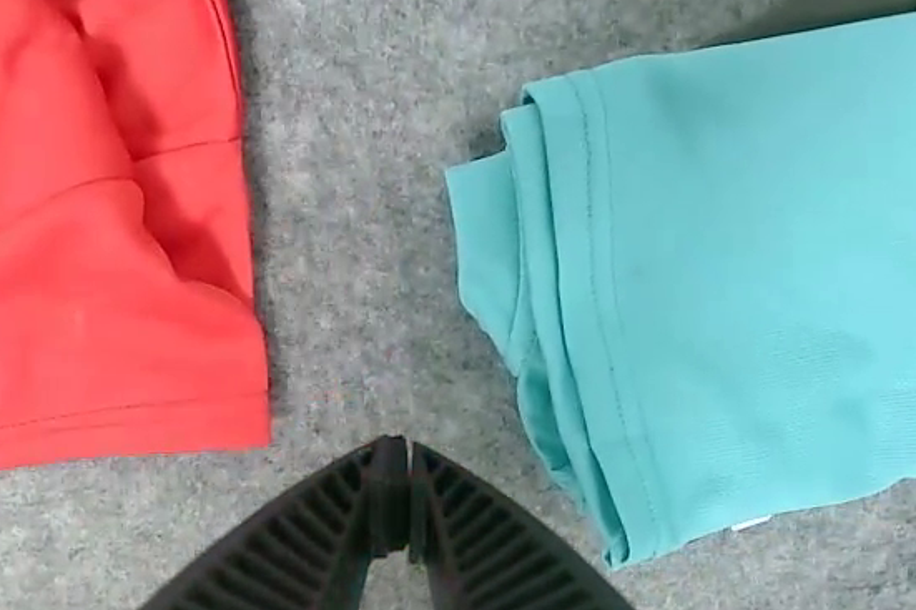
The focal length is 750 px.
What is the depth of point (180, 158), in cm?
23.6
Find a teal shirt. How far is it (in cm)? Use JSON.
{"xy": [715, 241], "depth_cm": 22.2}
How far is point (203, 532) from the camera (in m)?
0.263
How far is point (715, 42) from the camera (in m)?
0.242
